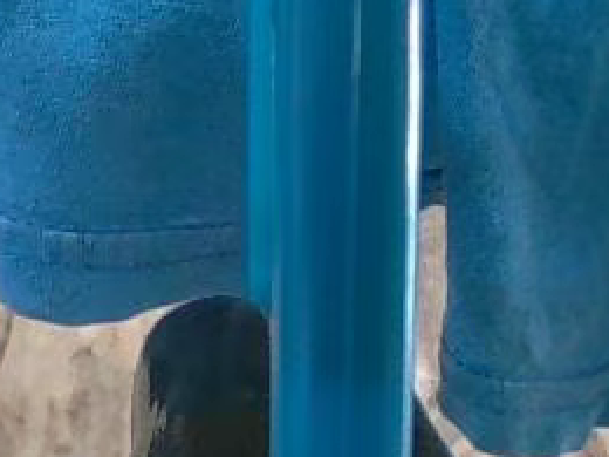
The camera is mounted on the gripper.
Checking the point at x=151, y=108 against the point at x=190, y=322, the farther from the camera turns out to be the point at x=151, y=108.
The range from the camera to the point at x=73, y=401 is 962 millimetres.
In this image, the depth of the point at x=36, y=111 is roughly 132 millimetres.
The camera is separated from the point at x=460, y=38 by 131 millimetres.
